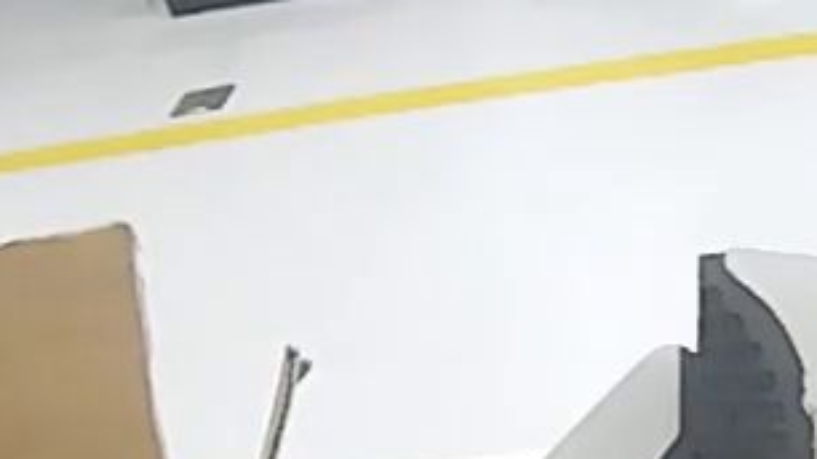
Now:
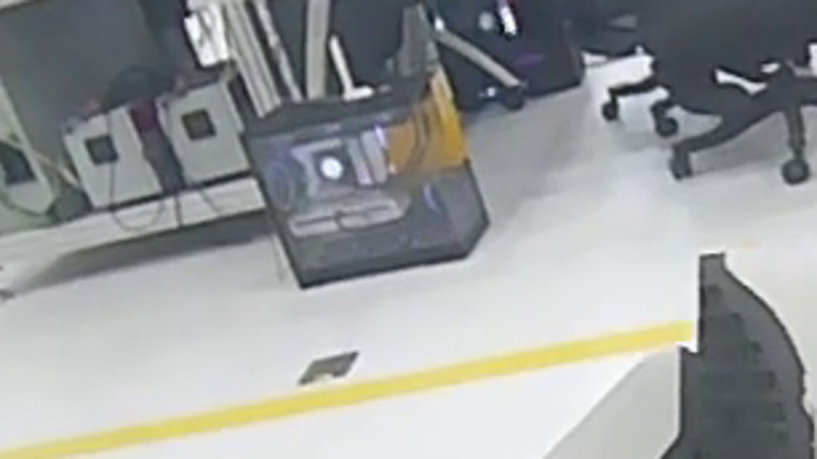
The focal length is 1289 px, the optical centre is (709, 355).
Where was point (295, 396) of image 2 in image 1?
[165, 128]
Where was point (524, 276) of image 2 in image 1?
[412, 12]
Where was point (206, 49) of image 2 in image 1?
out of view
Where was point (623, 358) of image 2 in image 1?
[513, 101]
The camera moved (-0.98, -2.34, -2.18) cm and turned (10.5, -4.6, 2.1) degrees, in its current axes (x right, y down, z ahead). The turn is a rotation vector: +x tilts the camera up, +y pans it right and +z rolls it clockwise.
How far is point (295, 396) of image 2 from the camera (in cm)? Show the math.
In image 1: (165, 128)
Lens distortion: small
With the camera's turn undone = (165, 128) rotated by (-10.5, 4.6, -2.1) degrees = (286, 387)
Parallax in x = 286 - 295 = -9 px, too small to triangulate
Depth ≈ 265.2 cm
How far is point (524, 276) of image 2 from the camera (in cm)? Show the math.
In image 1: (412, 12)
Lens distortion: small
With the camera's turn undone = (412, 12) rotated by (-10.5, 4.6, -2.1) degrees = (519, 268)
Parallax in y = 268 - 276 = -8 px, too small to triangulate
Depth ≈ 289.8 cm
